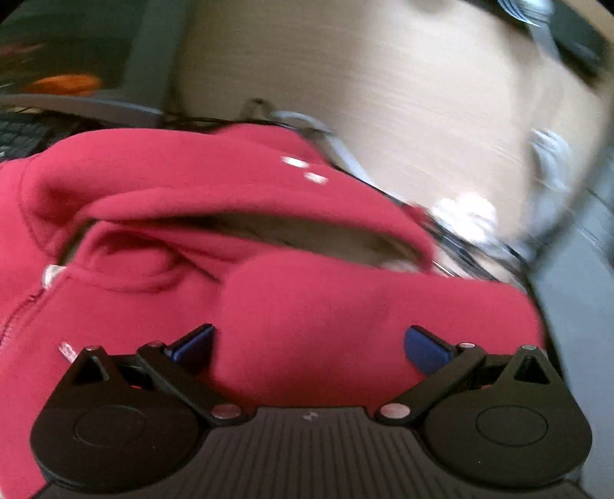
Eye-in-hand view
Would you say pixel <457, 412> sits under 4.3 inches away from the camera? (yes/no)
Yes.

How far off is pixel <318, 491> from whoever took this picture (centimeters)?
About 4.0 centimeters.

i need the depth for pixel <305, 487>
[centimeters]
About 4.0 centimeters.

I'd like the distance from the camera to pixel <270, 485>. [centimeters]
About 4.0 centimeters.

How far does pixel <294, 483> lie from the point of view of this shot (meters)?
About 0.041 meters.

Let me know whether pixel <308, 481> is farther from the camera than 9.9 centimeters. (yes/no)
No.

